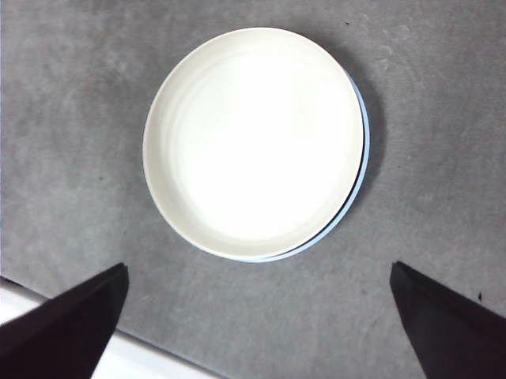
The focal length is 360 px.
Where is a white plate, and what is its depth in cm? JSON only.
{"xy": [254, 145], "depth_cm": 34.2}
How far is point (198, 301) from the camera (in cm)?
35.0
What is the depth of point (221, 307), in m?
0.340
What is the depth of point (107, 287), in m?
0.107
